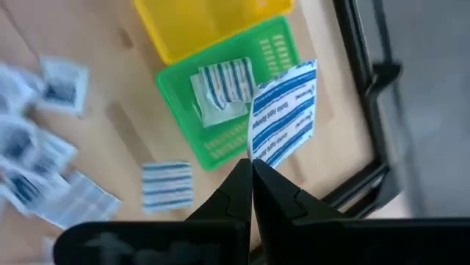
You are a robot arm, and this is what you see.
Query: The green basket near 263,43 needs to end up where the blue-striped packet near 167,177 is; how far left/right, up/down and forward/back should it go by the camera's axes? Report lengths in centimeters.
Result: Left: 11.9 centimeters; down: 16.4 centimeters; forward: 0.3 centimeters
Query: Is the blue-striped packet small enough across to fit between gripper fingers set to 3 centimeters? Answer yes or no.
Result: No
